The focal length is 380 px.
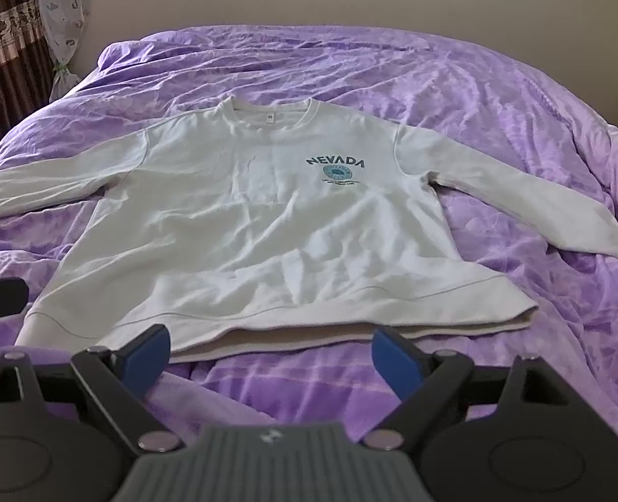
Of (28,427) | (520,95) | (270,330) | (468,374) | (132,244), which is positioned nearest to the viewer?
(28,427)

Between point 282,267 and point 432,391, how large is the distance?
0.332 metres

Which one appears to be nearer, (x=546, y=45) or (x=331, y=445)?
(x=331, y=445)

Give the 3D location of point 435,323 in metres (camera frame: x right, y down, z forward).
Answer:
(0.097, 0.056, 0.277)

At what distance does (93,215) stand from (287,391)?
37.7cm

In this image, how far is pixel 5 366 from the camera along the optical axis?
0.067 metres

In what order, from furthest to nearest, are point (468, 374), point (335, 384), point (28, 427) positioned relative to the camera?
point (335, 384)
point (468, 374)
point (28, 427)

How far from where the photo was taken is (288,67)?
3.171 feet

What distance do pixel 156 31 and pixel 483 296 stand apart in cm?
225.6

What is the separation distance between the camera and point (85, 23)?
5.482 feet

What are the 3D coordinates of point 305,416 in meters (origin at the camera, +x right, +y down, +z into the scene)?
(-0.001, 0.106, 0.229)

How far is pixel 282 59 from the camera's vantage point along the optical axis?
100.7cm

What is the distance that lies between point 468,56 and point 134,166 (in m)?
1.118

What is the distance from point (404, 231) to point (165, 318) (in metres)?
0.310

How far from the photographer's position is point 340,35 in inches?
47.49

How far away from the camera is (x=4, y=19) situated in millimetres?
1096

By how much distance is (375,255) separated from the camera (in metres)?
0.449

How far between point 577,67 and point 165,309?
2.830m

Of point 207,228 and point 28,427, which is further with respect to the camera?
point 207,228

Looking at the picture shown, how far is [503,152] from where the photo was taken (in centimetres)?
67.2

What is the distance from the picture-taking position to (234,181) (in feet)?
1.904

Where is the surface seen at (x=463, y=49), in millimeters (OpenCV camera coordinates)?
(562, -699, 1133)

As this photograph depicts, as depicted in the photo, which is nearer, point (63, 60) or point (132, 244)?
point (132, 244)
